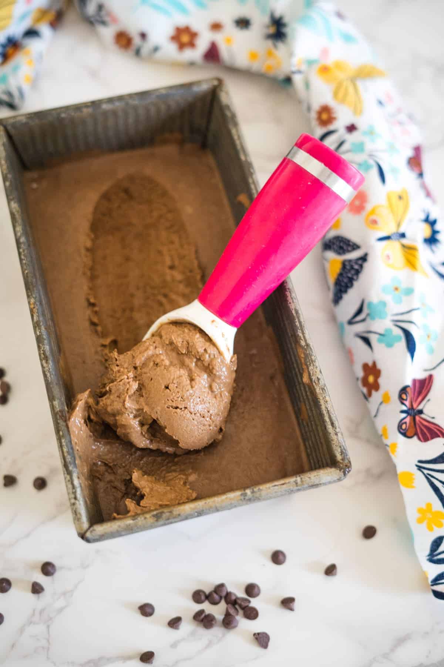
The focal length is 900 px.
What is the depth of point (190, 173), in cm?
44.3
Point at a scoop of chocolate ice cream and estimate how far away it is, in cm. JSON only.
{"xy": [168, 391], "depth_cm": 37.7}
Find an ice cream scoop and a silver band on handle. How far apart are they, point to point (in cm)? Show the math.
Ice cream scoop: at (271, 239), depth ≈ 36.9 cm
Silver band on handle: at (322, 173), depth ≈ 35.9 cm
Gap in the image plane ≈ 3.2 cm
Depth gap = 36.9 - 35.9 = 1.0 cm
Total distance = sqrt(gap in the image plane^2 + depth gap^2) = sqrt(3.2^2 + 1.0^2) = 3.4 cm
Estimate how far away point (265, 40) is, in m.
0.459
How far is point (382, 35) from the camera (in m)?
0.490
